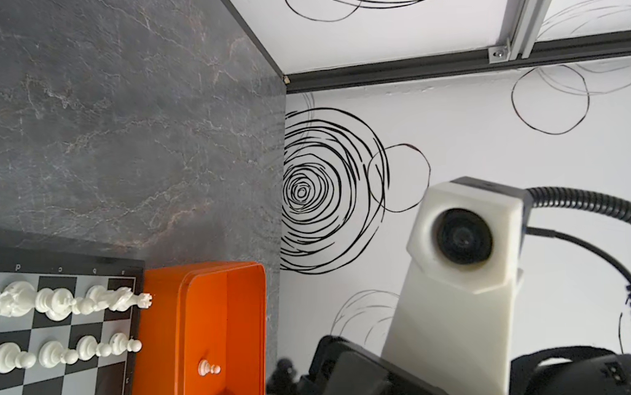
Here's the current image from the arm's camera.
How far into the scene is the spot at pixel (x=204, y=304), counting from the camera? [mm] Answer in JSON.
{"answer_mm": 487}
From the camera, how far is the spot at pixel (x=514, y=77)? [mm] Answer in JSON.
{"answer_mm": 758}
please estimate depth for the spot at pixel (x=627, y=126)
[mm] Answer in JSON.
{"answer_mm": 699}
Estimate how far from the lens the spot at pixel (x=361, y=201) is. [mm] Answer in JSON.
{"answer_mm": 791}
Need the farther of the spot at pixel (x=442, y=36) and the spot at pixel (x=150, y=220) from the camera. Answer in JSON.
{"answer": "spot at pixel (x=442, y=36)"}
